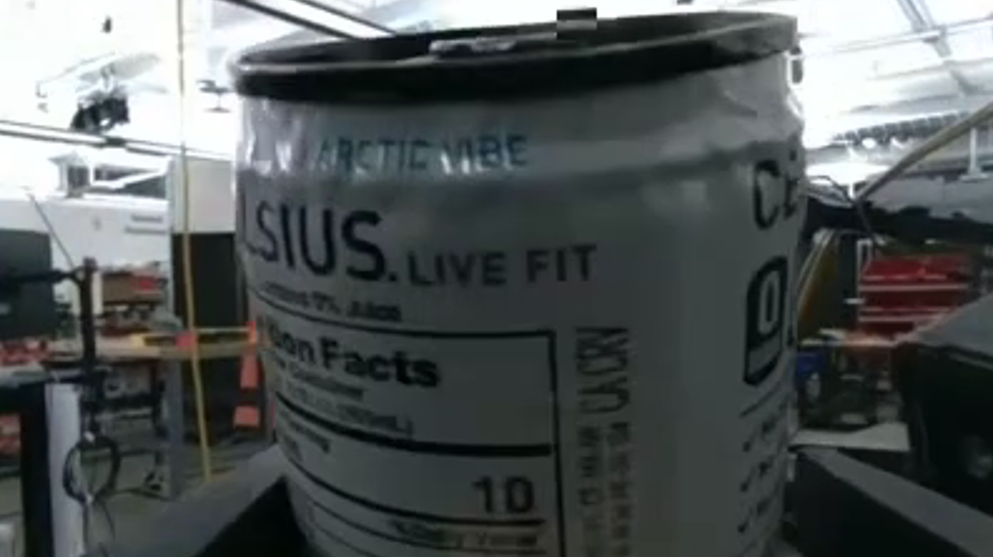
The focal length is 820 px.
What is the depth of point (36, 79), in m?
4.493
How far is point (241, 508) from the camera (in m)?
0.083
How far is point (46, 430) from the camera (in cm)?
320.3
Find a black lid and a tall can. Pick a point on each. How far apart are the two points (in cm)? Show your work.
Black lid: pixel (567, 56), depth ~ 6.1 cm
Tall can: pixel (517, 184), depth ~ 6.3 cm
Gap in the image plane ~ 1.0 cm
Depth gap = 6.3 - 6.1 = 0.2 cm
Total distance = sqrt(gap in the image plane**2 + depth gap**2) = sqrt(1.0**2 + 0.2**2) = 1.0 cm
